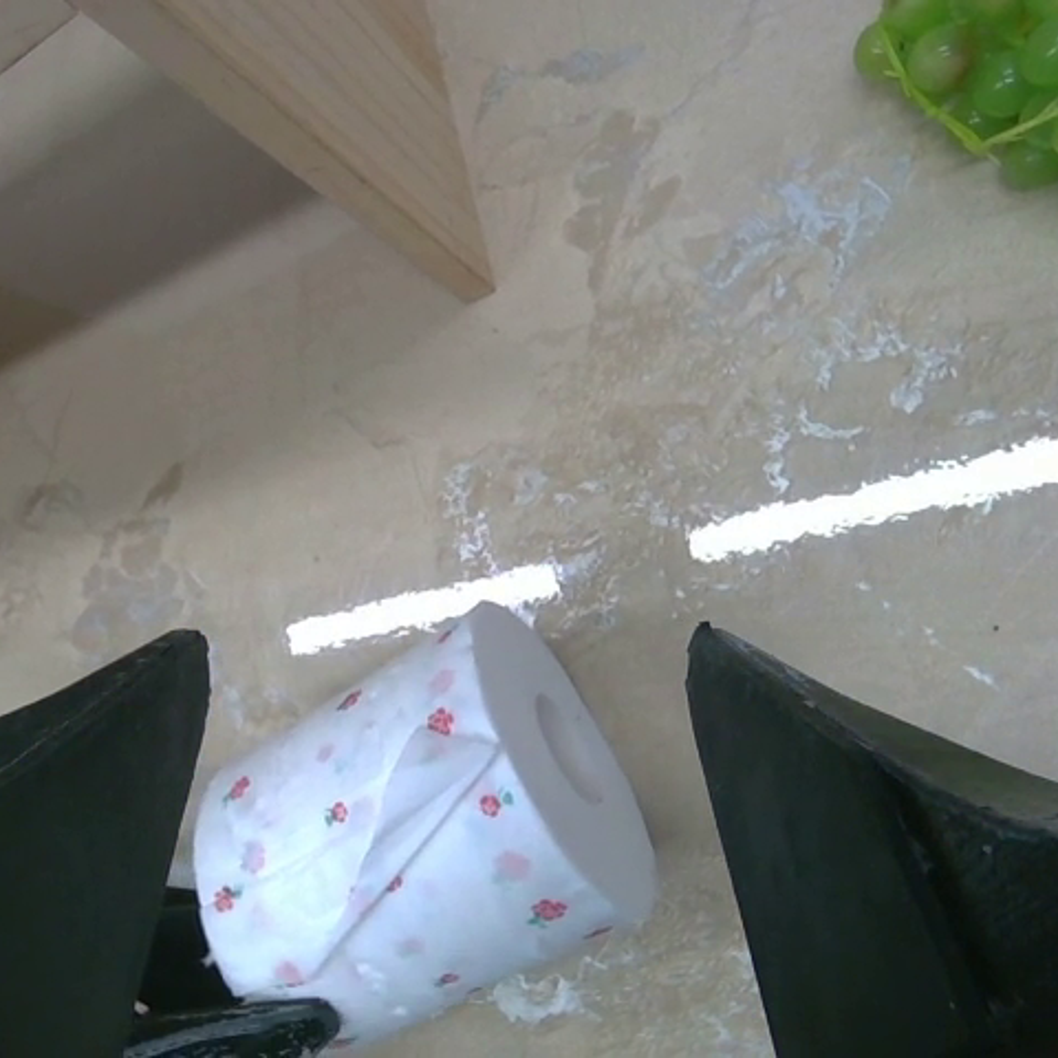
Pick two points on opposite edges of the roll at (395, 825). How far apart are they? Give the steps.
True size ≈ 10.0 cm
Opposite edges: (327, 704), (486, 986)
Size in pixels = √((486 - 327)² + (986 - 704)²) = 324 px
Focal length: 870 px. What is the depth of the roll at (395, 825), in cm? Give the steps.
Distance = focal length · true size / size in pixels = 870 · 10.0 / 324 = 26.9 cm
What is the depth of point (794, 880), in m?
0.101
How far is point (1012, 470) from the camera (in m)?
0.276
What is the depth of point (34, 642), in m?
0.477
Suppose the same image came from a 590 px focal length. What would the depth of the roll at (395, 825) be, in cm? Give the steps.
Distance = focal length · true size / size in pixels = 590 · 10.0 / 324 = 18.2 cm
